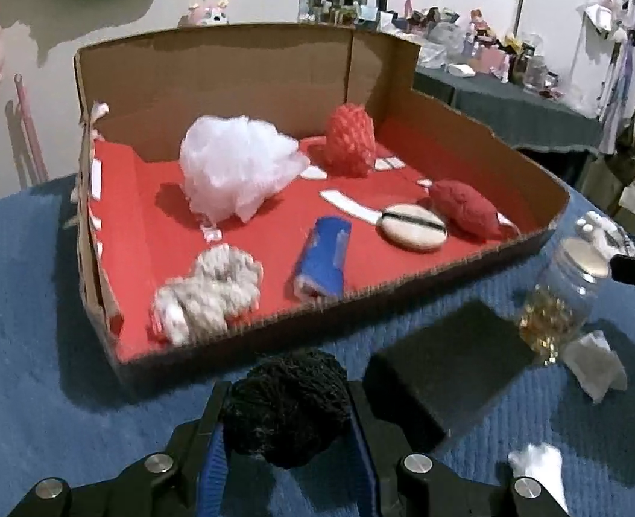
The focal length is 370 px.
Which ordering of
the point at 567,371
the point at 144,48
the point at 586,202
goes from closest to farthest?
the point at 567,371, the point at 144,48, the point at 586,202

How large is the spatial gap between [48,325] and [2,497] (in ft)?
0.363

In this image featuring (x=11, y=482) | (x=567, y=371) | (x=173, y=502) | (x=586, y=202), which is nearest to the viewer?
(x=173, y=502)

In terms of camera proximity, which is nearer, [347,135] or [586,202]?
[347,135]

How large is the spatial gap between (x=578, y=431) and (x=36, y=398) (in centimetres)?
31.6

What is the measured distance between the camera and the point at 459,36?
46.91 inches

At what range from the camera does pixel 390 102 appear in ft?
1.447

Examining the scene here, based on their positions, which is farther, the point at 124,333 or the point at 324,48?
the point at 324,48

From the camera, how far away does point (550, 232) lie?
277 mm

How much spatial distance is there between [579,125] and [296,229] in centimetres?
156.3

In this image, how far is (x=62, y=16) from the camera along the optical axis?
0.743m

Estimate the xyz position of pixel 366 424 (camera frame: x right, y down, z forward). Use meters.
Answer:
(0.013, 0.041, 0.087)

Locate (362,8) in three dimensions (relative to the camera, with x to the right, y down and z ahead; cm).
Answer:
(17.9, -89.5, 110.9)

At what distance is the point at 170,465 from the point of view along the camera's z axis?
0.220 ft

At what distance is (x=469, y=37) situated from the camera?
1.306 meters

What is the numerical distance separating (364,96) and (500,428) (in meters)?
0.380

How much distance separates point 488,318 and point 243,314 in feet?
0.386

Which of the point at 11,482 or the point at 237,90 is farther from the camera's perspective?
the point at 237,90

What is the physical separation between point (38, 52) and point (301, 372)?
126.2 cm

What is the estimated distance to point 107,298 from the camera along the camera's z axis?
134mm

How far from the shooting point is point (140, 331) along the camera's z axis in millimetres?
164

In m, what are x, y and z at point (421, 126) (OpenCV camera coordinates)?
(0.124, -0.156, 0.409)

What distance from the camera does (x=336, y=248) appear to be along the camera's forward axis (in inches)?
9.44
